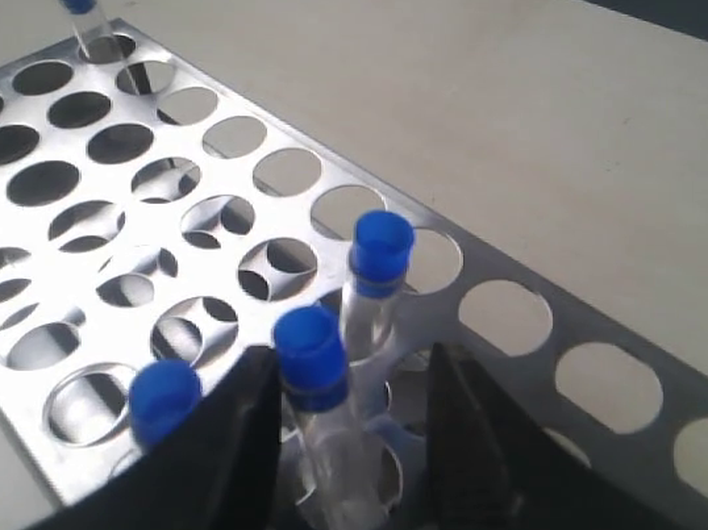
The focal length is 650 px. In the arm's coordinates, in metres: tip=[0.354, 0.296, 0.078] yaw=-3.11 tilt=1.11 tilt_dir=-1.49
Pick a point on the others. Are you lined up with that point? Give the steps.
Others: at (163, 403)
Spot straight below the gripper: (355, 388)
Error right in the picture ~ -0.028 m
Error up in the picture ~ -0.011 m
Picture right, in the arm's axes = (cos(yaw), sin(yaw)) = (cos(-3.11), sin(-3.11)) = (-1.000, -0.032)
Picture up, in the arm's axes = (-sin(yaw), cos(yaw)) = (0.032, -1.000)
Move = error right * picture right + error up * picture up = -0.028 * (-1.000, -0.032) + (-0.011) * (0.032, -1.000) = (0.028, 0.012) m
Goal = tip + move = (0.354, 0.296) + (0.028, 0.012) = (0.382, 0.308) m
Length of the move = sqrt(0.028**2 + 0.012**2) = 0.030 m
Lined up (within 0.02 m)? 0.030 >= 0.02, so no
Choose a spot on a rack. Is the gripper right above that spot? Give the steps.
Rack: at (550, 343)
Spot straight below the gripper: (355, 388)
Error right in the picture ~ 0.043 m
Error up in the picture ~ 0.021 m
Picture right, in the arm's axes = (cos(yaw), sin(yaw)) = (cos(-3.11), sin(-3.11)) = (-1.000, -0.032)
Picture up, in the arm's axes = (-sin(yaw), cos(yaw)) = (0.032, -1.000)
Move = error right * picture right + error up * picture up = 0.043 * (-1.000, -0.032) + 0.021 * (0.032, -1.000) = (-0.042, -0.022) m
Goal = tip + move = (0.354, 0.296) + (-0.042, -0.022) = (0.312, 0.274) m
Length of the move = sqrt((-0.042)**2 + (-0.022)**2) = 0.047 m
Lined up (within 0.02 m)? 0.047 >= 0.02, so no
